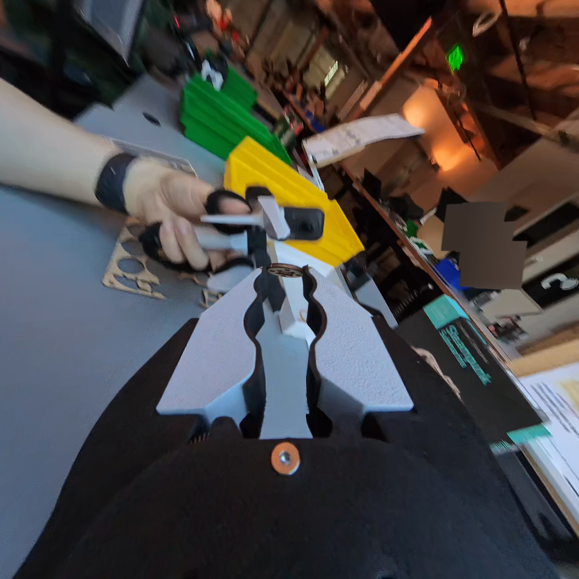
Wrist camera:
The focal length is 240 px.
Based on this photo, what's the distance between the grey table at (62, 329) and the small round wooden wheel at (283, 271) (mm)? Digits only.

191

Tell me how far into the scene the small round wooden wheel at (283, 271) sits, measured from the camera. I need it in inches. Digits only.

6

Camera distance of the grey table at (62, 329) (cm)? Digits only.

19

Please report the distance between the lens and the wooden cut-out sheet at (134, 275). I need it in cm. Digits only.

26

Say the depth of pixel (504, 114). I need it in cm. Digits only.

422

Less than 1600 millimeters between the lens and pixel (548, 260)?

No.

